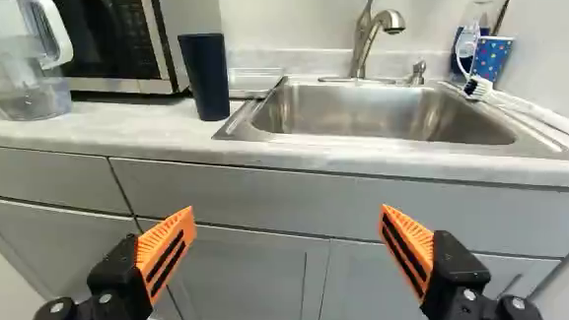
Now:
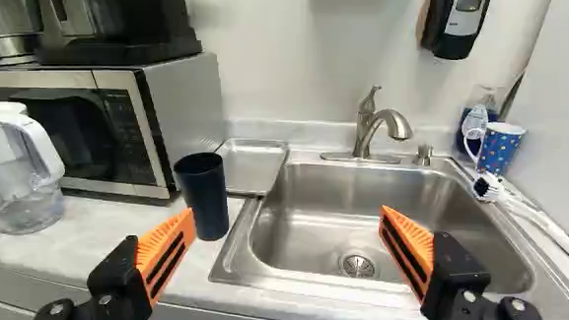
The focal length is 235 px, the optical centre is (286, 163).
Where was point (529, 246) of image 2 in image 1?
[513, 121]
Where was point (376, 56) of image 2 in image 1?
out of view
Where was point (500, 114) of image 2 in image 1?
[492, 33]
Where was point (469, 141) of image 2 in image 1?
[462, 59]
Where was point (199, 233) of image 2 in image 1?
[201, 115]
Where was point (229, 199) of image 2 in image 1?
[229, 98]
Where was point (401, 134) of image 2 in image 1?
[395, 24]
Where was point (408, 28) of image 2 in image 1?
out of view
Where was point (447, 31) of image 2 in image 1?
out of view
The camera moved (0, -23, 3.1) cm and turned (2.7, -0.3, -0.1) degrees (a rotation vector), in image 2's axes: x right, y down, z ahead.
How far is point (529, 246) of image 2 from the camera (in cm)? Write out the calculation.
Match in image 1: (513, 121)
Lens distortion: too large to triangulate
Depth by eye ≈ 45.9 cm
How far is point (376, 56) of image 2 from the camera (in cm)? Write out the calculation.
Match in image 1: out of view, so can't triangulate
Depth by eye ≈ 72.3 cm
